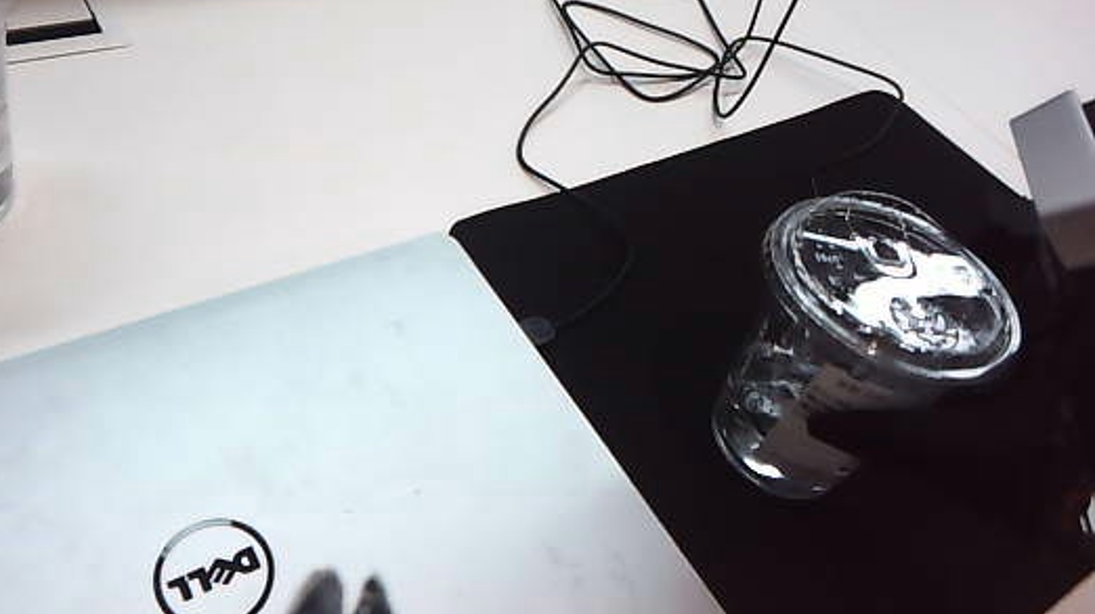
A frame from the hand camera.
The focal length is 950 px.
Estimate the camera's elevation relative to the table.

Approximately 35.2 cm.

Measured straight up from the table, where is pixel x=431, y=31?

Approximately 0.0 cm.

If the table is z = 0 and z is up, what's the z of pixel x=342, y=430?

Approximately 1.9 cm.

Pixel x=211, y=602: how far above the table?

Approximately 1.9 cm.

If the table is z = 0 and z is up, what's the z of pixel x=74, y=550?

Approximately 1.9 cm.

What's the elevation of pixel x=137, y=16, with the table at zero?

Approximately 0.0 cm.

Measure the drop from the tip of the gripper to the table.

Approximately 25.7 cm.

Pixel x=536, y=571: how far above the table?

Approximately 1.8 cm.

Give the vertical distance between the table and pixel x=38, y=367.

Approximately 1.9 cm.

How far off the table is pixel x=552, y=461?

Approximately 1.9 cm.

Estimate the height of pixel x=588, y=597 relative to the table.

Approximately 1.9 cm.

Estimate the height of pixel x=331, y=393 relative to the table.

Approximately 1.9 cm.

